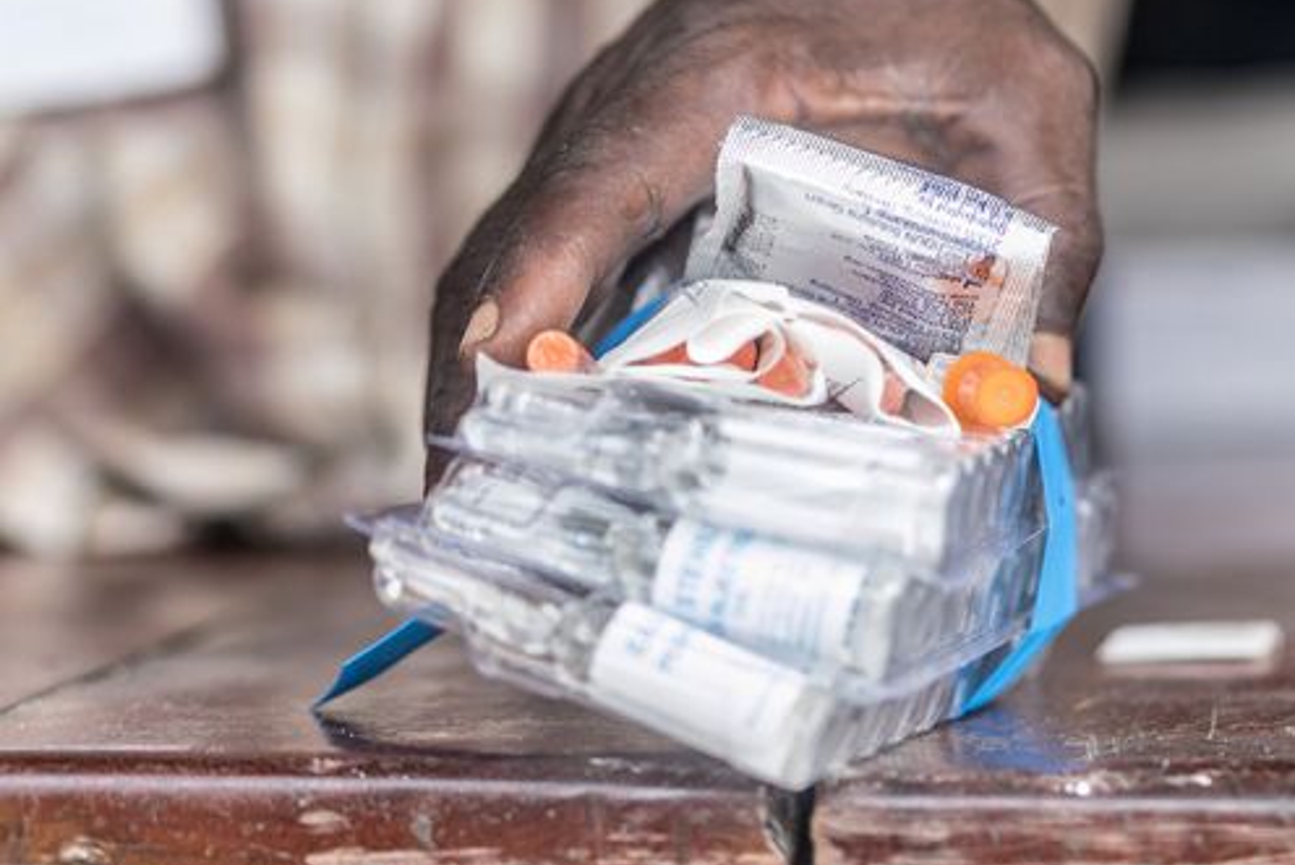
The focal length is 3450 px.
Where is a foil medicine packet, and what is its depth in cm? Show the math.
Pixel: (875, 241)
Endpoints: (716, 184), (1037, 301)
Size in the image = √((1037 - 716)² + (301 - 184)²) = 342 px
Real size ≈ 5.2 cm
Depth = focal length · real size / size in the image = 3450 · 5.2 / 342 = 52.5 cm
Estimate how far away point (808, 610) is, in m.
0.477
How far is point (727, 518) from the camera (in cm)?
48.2
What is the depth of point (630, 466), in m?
0.487
